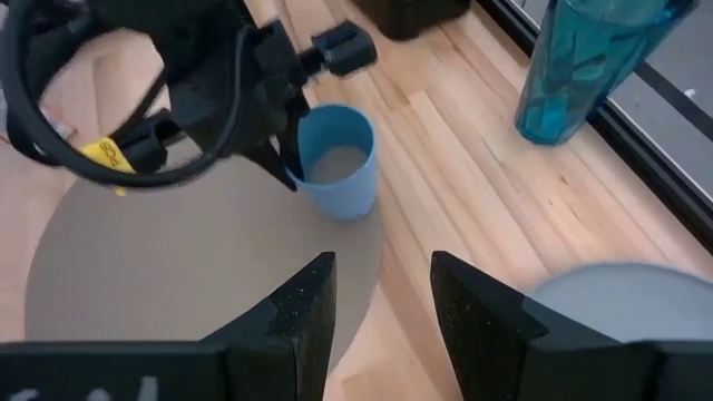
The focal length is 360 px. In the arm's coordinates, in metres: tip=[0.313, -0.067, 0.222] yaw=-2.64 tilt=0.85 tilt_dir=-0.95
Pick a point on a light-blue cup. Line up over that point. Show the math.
Light-blue cup: pixel (335, 127)
Going straight down, the gripper lands at: (401, 348)
Error right in the image ≈ -0.052 m
Error up in the image ≈ 0.195 m
Image right, in the arm's axes = (cos(yaw), sin(yaw)) = (cos(-2.64), sin(-2.64)) = (-0.877, -0.481)
Image up, in the arm's axes = (-sin(yaw), cos(yaw)) = (0.481, -0.877)
Move = error right · image right + error up · image up = -0.052 · (-0.877, -0.481) + 0.195 · (0.481, -0.877) = (0.139, -0.146) m
Target = tip + move = (0.313, -0.067) + (0.139, -0.146) = (0.452, -0.213) m
Distance to move = √(0.139² + (-0.146)²) = 0.202 m
Lined up already (within 0.02 m)? 0.202 ≥ 0.02, so no
